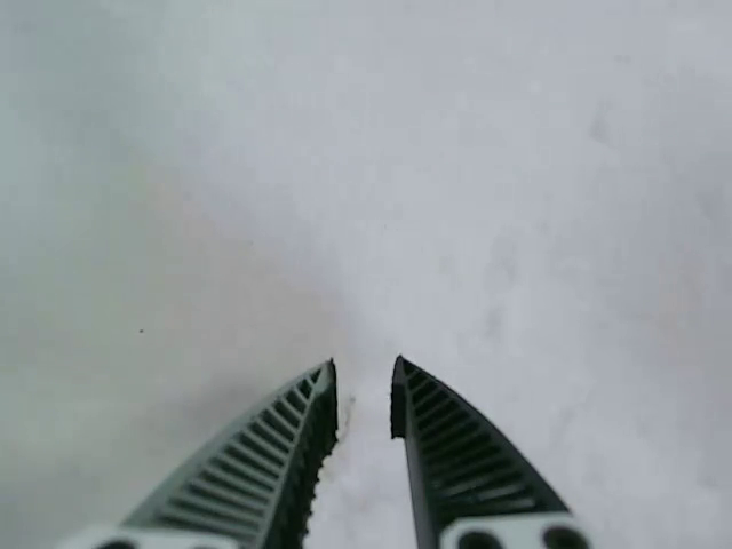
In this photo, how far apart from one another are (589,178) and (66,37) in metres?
0.184

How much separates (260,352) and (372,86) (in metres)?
0.097

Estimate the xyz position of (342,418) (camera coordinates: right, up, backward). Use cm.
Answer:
(-0.7, -4.3, -15.9)

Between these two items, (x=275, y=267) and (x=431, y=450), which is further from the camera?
(x=275, y=267)

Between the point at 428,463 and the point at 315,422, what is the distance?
26mm

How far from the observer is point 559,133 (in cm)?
17.8

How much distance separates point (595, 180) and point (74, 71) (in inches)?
7.05

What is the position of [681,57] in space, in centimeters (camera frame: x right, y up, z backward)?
(11.1, 7.8, -18.3)

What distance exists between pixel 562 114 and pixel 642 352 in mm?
84

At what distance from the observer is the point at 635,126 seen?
178mm

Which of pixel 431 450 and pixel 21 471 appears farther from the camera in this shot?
pixel 21 471

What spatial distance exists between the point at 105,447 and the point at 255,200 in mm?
87

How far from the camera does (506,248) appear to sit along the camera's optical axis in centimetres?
17.1

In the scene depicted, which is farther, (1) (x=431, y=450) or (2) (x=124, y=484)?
(2) (x=124, y=484)

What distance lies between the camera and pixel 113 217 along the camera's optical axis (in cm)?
16.6

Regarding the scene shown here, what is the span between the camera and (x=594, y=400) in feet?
0.538

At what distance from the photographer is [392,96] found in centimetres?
17.8

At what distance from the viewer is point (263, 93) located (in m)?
0.176

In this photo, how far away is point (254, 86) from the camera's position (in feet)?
0.578

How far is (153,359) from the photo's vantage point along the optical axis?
15.8cm

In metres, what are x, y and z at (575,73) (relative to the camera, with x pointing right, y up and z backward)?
(0.072, 0.070, -0.180)
